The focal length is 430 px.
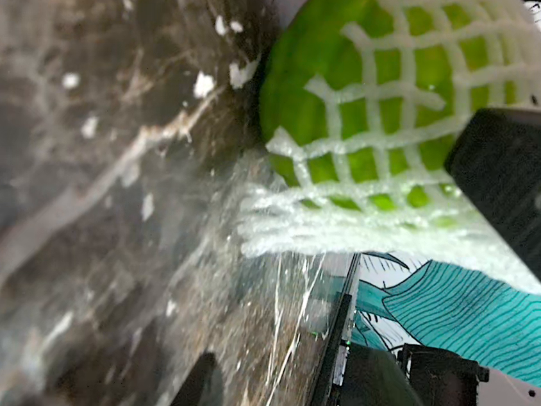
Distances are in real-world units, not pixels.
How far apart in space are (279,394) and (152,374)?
161mm

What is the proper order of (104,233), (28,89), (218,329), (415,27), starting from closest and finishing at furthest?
1. (28,89)
2. (104,233)
3. (415,27)
4. (218,329)

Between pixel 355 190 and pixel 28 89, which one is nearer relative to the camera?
pixel 28 89

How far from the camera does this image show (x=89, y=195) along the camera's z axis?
6.5 cm

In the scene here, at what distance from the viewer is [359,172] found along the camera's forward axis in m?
0.103

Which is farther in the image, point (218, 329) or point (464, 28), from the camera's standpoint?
point (218, 329)

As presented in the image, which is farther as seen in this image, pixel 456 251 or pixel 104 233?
pixel 456 251

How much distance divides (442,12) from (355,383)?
410 millimetres

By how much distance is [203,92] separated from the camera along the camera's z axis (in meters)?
0.091

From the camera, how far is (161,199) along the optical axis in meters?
0.085

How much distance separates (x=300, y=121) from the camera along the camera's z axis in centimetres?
10.4

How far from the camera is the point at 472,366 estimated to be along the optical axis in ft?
1.345

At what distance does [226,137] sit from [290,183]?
0.069 ft

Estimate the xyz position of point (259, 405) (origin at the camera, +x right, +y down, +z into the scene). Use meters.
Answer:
(-0.004, 0.081, 0.207)

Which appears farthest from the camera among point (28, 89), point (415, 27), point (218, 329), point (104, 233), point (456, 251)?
point (218, 329)

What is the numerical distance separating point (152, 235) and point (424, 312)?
75.5cm

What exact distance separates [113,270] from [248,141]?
58mm

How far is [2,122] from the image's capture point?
1.89 inches

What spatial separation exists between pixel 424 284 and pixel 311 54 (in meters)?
0.715

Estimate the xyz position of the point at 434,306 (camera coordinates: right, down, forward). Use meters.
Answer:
(0.280, 0.158, 0.755)

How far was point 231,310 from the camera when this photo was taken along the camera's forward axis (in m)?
0.140

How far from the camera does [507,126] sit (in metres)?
0.074

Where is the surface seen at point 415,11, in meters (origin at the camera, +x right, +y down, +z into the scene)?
(0.033, -0.041, 0.092)
